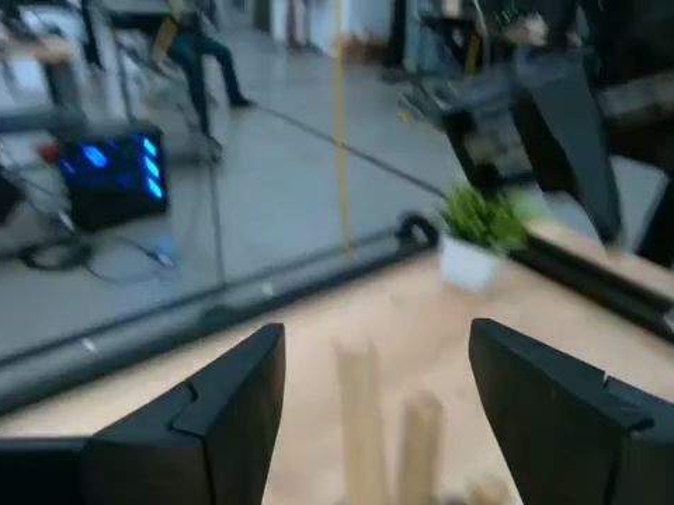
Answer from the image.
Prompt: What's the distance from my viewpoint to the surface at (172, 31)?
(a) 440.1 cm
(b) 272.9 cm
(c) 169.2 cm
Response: b

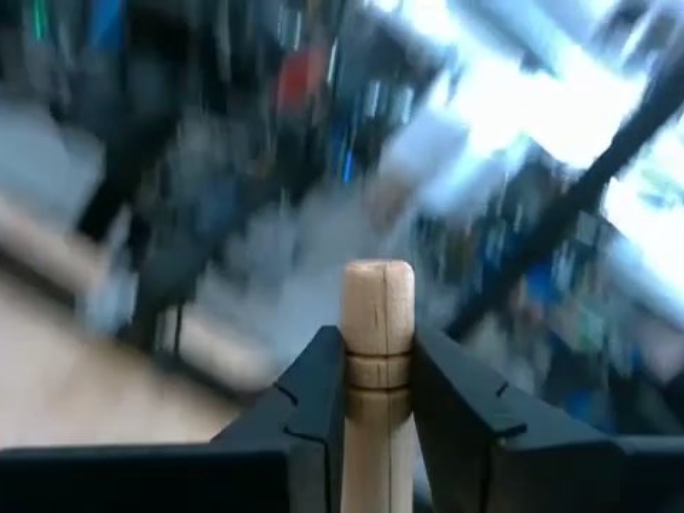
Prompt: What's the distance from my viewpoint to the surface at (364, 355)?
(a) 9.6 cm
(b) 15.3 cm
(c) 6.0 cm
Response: a

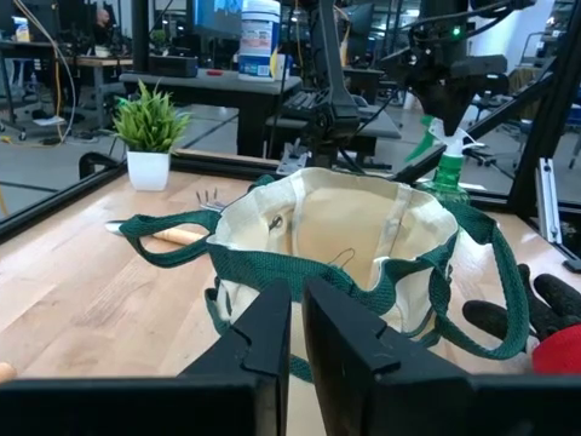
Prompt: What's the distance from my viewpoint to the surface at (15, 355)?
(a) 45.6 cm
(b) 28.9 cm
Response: b

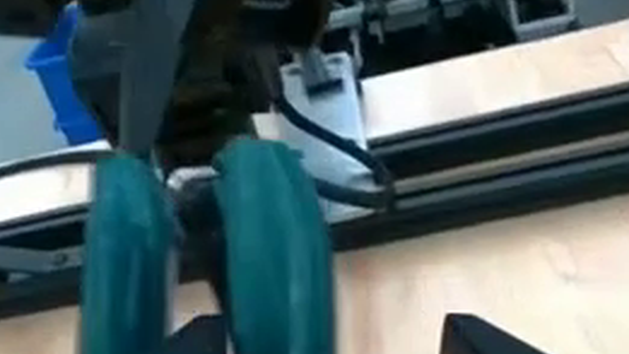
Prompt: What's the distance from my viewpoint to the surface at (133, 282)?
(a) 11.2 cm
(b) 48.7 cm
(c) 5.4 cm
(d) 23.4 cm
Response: a

